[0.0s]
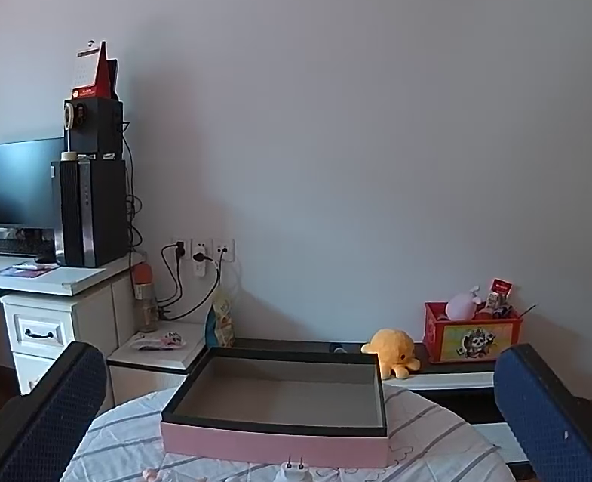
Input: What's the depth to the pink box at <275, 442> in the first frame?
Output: 0.53 m
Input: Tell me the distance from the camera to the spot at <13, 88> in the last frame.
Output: 1.80 m
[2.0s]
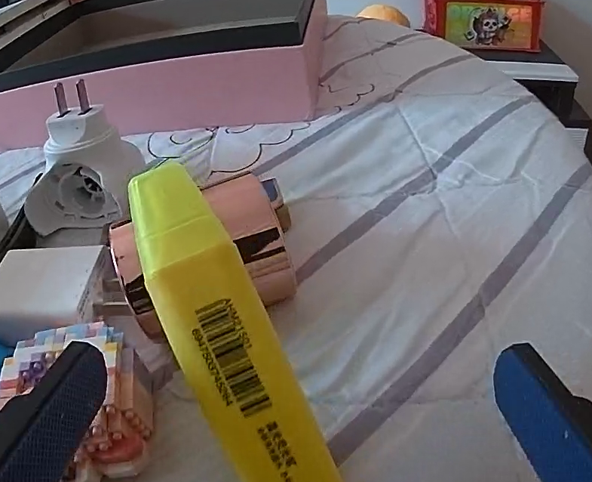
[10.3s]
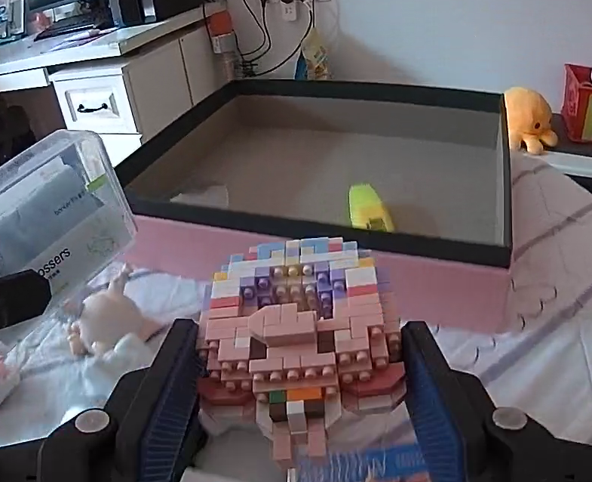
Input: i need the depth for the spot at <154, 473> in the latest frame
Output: 0.07 m
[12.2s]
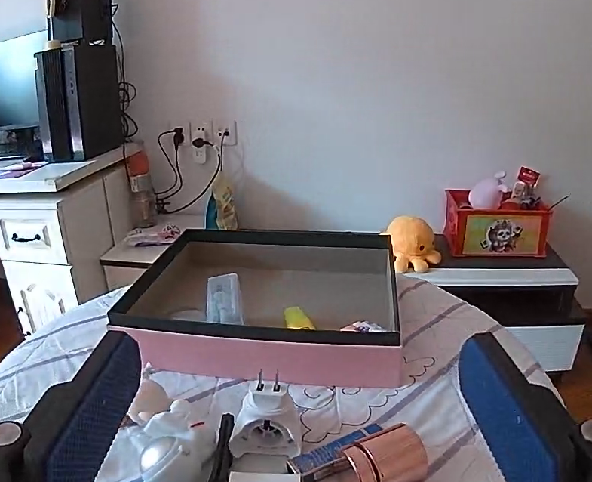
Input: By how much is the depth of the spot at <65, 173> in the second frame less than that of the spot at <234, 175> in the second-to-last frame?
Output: 0.21 m
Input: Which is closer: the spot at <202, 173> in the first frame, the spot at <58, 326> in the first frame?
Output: the spot at <58, 326> in the first frame
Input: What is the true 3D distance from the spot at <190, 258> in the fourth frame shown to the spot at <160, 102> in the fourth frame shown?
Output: 1.13 m
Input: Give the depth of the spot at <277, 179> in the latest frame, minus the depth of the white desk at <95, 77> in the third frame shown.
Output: 0.53 m
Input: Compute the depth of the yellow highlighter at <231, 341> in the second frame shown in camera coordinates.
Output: 0.11 m
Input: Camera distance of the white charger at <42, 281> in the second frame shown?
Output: 0.16 m
